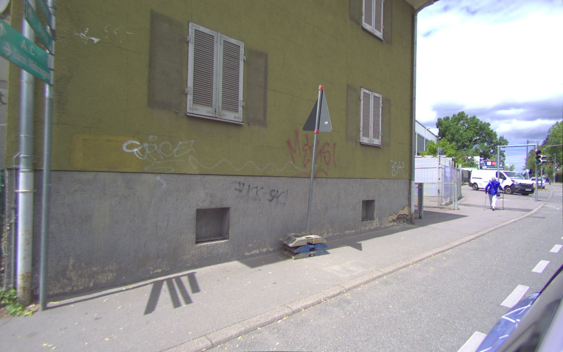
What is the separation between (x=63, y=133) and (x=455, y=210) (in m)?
13.6

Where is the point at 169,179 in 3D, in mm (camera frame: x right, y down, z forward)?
(-1523, 85, 4090)

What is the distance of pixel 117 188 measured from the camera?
3.68m

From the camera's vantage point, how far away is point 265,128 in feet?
17.1

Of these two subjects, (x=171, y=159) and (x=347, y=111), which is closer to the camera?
(x=171, y=159)

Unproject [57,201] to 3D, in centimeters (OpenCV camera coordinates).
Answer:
(-249, 32, 329)

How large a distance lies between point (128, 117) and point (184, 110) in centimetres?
76

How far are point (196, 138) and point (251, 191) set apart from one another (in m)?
1.28

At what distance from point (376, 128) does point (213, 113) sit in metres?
4.68

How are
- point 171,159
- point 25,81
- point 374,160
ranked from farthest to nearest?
1. point 374,160
2. point 171,159
3. point 25,81

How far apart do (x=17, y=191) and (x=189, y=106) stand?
86.5 inches

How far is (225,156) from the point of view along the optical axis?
15.4ft

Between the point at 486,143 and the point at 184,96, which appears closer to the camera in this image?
the point at 184,96

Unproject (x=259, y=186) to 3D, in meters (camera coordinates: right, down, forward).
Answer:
(-0.33, 0.23, 5.10)

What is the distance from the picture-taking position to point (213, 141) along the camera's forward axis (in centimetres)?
453

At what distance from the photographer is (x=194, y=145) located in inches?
171

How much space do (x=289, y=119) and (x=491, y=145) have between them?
262 feet

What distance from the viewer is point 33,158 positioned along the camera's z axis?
3048 millimetres

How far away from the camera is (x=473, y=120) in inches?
2845

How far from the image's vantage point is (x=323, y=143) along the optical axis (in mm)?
6218

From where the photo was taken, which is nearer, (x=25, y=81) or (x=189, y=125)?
(x=25, y=81)

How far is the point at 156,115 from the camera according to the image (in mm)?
3981

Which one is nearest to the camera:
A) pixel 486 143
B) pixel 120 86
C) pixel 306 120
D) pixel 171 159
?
pixel 120 86
